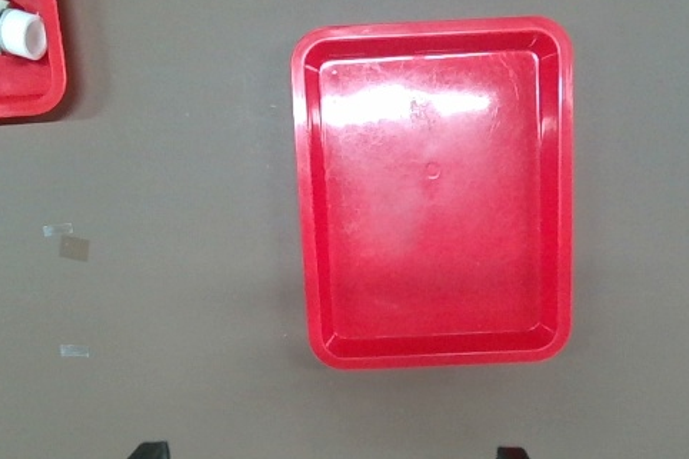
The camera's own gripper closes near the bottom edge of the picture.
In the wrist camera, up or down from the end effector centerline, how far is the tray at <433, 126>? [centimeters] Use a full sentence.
In the wrist camera image, the vertical offset of the tray at <433, 126> from the gripper's pointing line is 14.3 cm up.

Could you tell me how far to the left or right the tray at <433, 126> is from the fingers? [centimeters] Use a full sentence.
For the fingers to line up with the tray at <433, 126>, the hand should shift 7.2 cm right.

